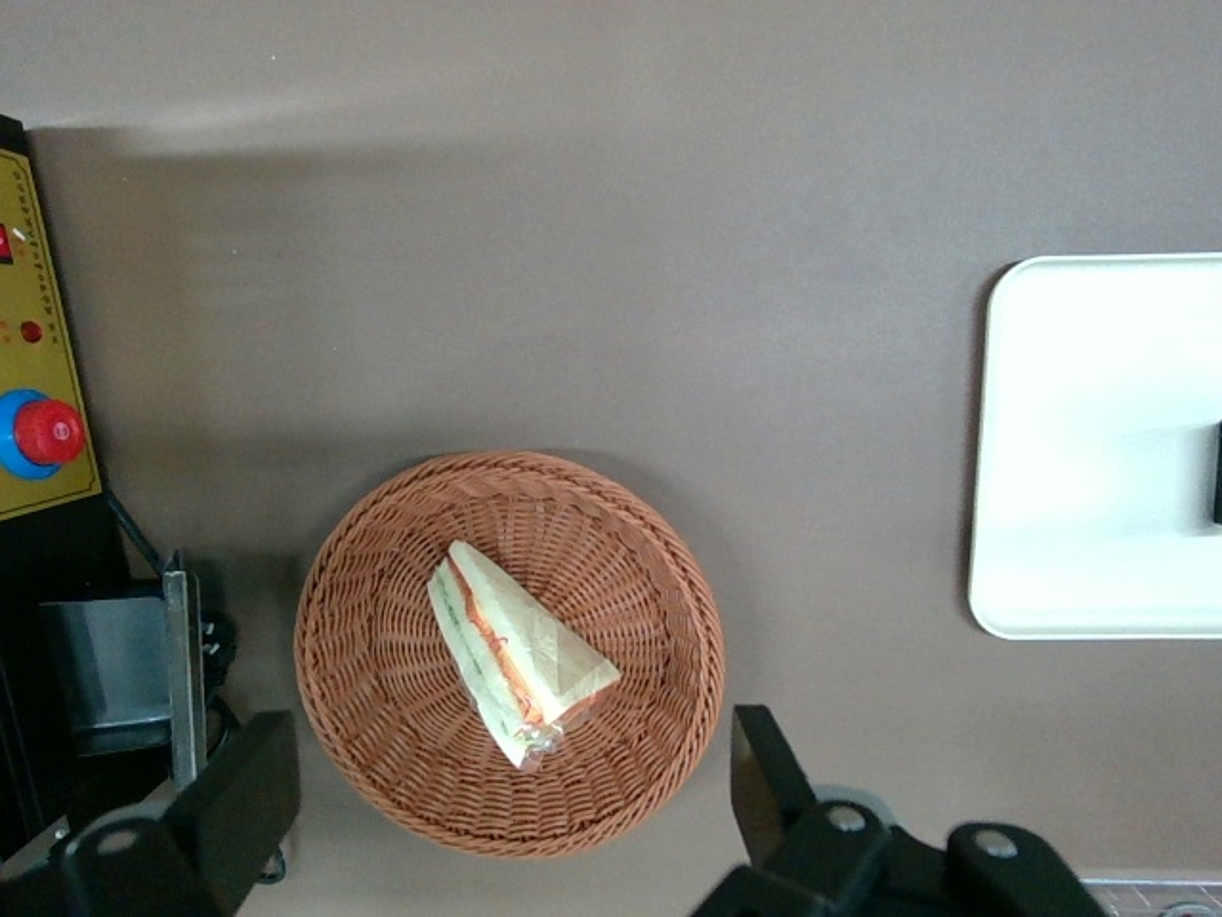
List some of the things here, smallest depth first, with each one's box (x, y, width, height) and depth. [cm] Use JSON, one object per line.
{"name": "wrapped sandwich", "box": [428, 541, 193, 229], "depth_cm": 44.0}
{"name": "yellow control box", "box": [0, 149, 101, 371], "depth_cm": 48.7}
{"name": "white tray", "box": [968, 254, 254, 384], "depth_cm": 50.7}
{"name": "brown wicker basket", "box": [296, 453, 428, 405], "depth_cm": 55.1}

